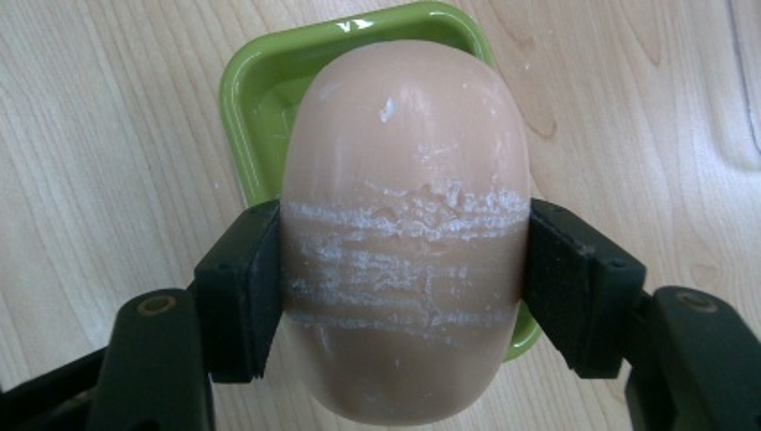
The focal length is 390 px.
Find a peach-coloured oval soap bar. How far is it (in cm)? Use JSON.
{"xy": [404, 200], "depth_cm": 7.0}
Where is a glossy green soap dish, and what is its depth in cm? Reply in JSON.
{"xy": [275, 65], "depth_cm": 13.1}
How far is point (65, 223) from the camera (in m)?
0.149
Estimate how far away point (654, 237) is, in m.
0.187
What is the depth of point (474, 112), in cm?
7.3
